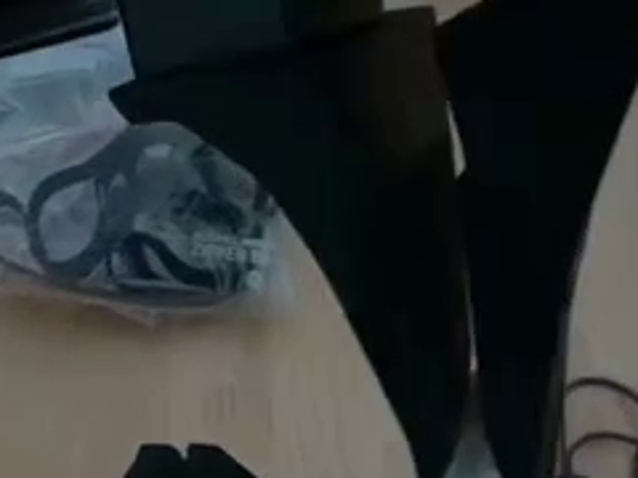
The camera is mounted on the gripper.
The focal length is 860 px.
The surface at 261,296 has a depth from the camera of 38.5 cm.
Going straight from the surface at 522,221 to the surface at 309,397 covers 24.9 cm.
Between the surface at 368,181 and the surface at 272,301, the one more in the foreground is the surface at 368,181.
